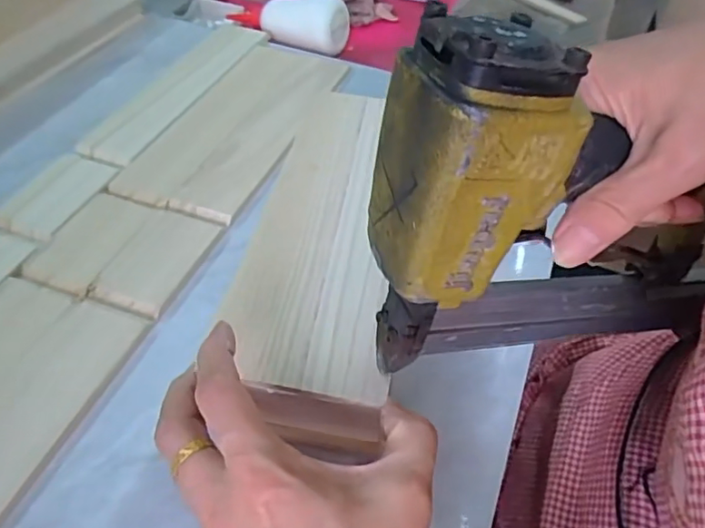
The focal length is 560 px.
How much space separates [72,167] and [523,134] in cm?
42.4

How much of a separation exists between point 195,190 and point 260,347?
0.690 feet

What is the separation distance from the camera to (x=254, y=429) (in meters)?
0.23

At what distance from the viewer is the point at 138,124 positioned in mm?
520

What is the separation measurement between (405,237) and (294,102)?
0.38 metres

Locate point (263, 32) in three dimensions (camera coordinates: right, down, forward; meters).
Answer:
(-0.104, -0.273, 0.658)

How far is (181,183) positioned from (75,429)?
0.21 metres

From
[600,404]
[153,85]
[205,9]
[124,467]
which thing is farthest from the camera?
[205,9]

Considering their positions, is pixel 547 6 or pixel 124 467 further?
pixel 547 6

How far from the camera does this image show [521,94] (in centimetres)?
17.8

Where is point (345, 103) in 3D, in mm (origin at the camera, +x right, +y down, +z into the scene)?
(-6, -133, 465)

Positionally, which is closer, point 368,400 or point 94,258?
point 368,400

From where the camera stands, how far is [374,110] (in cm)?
45.9

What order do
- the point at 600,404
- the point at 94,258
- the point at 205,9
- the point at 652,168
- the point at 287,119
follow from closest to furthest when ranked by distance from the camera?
the point at 652,168, the point at 600,404, the point at 94,258, the point at 287,119, the point at 205,9

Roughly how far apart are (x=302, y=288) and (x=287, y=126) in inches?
9.53

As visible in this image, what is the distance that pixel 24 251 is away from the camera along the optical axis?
0.41 meters

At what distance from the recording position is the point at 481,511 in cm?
31.5

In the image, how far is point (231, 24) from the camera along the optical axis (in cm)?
69.0

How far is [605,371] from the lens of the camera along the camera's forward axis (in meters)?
0.37

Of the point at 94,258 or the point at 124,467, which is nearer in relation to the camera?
the point at 124,467

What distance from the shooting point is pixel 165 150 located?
1.627 feet

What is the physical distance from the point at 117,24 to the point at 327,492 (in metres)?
0.62

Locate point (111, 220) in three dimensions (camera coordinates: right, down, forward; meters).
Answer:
(-0.190, -0.035, 0.440)
